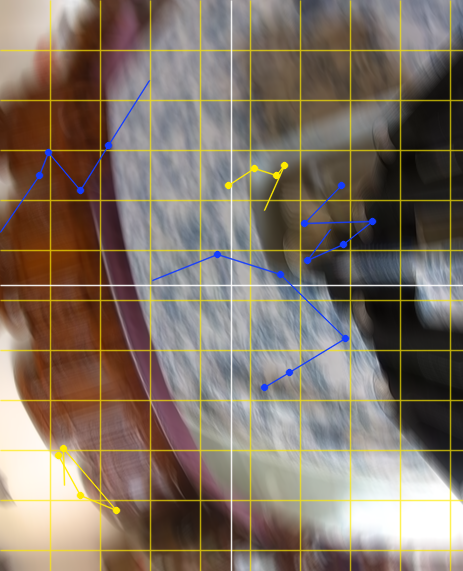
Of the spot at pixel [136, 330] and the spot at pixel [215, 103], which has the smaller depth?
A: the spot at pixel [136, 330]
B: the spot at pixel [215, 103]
B
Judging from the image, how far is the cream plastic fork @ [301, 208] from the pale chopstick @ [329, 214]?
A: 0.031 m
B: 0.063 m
A
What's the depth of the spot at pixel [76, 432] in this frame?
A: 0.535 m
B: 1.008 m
B
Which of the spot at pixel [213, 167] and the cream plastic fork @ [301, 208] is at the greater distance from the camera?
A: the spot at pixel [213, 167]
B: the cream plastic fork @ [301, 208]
A
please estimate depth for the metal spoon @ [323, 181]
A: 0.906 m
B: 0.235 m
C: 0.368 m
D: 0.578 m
B
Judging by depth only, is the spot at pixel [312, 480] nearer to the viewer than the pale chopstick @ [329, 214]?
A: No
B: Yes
A
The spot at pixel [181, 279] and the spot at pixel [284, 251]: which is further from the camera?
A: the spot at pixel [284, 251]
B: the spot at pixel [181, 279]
B
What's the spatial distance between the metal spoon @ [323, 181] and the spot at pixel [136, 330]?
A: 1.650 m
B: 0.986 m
B
